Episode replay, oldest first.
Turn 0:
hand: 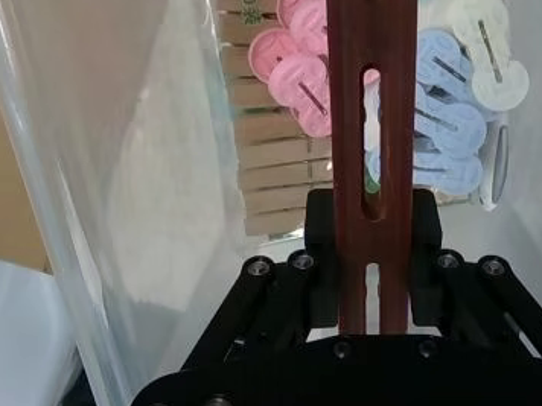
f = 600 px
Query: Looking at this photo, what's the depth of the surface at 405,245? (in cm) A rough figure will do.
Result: 16
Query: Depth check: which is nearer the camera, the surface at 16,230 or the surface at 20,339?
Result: surface at 16,230
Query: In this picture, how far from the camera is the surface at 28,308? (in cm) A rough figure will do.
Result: 81
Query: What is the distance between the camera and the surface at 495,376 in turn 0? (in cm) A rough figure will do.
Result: 11
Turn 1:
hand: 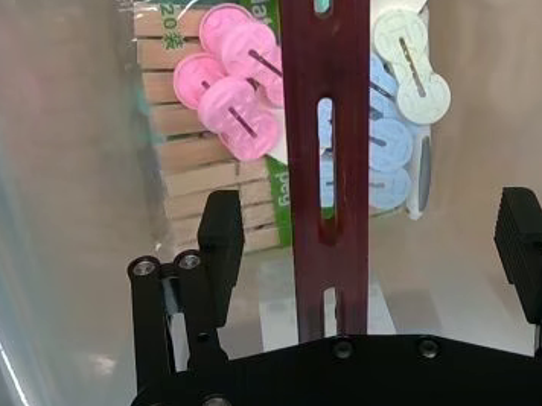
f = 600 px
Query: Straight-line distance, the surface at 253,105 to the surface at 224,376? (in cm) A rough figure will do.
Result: 15
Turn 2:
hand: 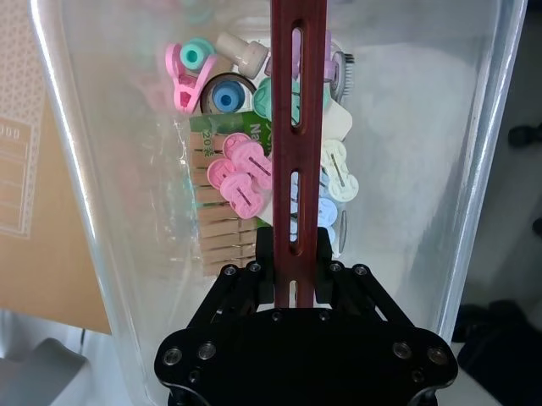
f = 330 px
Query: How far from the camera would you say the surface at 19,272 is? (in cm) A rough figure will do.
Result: 50
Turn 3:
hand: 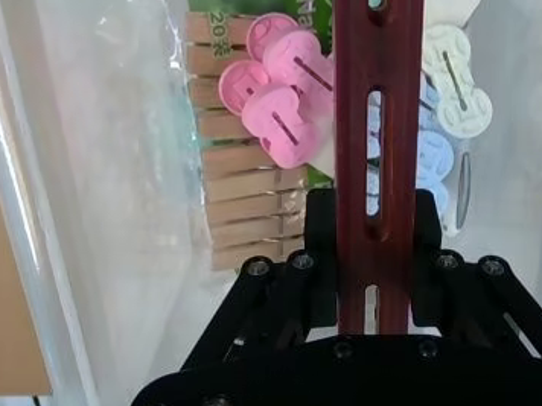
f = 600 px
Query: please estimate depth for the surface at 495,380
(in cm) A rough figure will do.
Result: 11
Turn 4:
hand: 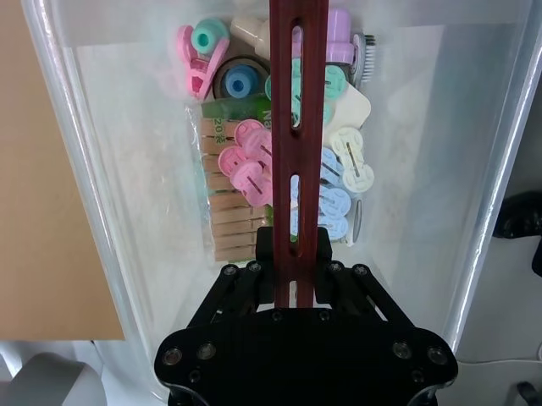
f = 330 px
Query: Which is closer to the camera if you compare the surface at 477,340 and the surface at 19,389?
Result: surface at 19,389
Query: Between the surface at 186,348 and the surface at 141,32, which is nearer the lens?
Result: surface at 186,348
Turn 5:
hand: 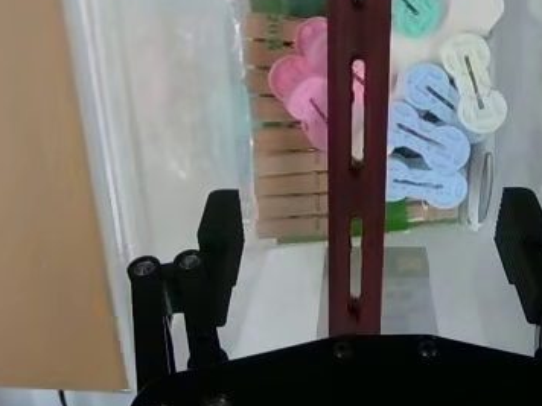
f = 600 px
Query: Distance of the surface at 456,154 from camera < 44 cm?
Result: Yes
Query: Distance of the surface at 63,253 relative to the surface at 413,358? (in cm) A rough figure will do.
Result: 41
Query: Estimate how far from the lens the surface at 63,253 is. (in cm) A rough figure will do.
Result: 48
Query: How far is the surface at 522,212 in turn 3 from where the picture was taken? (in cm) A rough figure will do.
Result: 39
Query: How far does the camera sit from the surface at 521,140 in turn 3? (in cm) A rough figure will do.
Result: 36
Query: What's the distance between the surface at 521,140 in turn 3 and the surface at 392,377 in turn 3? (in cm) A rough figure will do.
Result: 29
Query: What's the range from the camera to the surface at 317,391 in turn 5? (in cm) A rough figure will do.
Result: 12
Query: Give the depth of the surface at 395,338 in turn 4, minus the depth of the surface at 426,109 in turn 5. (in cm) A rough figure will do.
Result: -22
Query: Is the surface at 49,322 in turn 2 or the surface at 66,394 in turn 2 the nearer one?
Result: surface at 66,394 in turn 2
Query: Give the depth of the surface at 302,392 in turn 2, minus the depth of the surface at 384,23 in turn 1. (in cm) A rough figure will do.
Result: -16
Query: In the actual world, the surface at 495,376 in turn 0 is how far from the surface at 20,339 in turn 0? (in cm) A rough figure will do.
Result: 82
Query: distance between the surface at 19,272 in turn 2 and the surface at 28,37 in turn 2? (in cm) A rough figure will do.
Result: 33
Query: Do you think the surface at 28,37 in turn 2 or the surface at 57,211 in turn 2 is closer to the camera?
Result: surface at 28,37 in turn 2
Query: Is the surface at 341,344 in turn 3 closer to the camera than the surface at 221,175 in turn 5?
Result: Yes
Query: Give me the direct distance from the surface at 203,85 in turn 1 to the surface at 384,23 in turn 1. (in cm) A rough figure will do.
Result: 8
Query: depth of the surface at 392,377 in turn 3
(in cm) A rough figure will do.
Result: 12
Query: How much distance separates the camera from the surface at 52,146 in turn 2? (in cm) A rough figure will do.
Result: 45
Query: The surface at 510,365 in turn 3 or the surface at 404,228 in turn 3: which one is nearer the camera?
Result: surface at 510,365 in turn 3
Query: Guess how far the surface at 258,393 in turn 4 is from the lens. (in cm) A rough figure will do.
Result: 10
